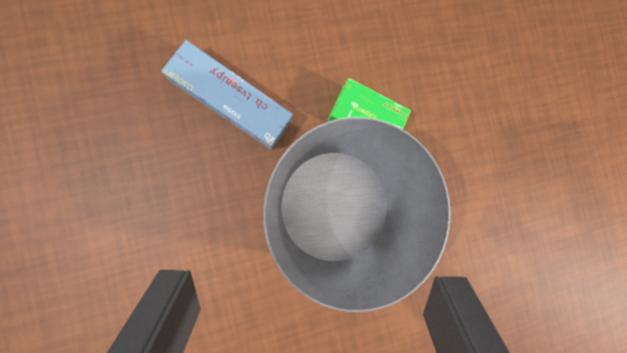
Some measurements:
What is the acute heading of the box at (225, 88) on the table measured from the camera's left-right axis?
33°.

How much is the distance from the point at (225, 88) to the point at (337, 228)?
14.2 cm.

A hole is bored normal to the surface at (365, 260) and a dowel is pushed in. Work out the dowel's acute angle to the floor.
10°.

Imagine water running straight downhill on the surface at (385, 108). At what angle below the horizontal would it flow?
0°.

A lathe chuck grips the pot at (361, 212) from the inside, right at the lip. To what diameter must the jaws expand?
11.5 cm.

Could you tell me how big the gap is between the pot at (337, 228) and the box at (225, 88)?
2.1 cm.

